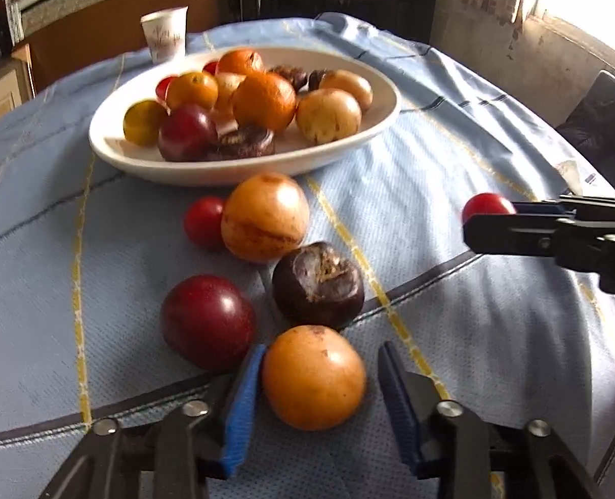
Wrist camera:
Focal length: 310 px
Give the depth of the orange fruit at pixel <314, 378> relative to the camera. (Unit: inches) 3.6 in
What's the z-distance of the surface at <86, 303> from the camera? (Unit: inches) 5.4 in
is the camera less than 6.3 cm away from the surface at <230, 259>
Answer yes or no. no
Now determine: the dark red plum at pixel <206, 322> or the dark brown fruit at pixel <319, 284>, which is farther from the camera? the dark brown fruit
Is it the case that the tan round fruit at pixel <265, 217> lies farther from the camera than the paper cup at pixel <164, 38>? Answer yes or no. no
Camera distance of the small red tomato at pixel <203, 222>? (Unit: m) 0.147 m
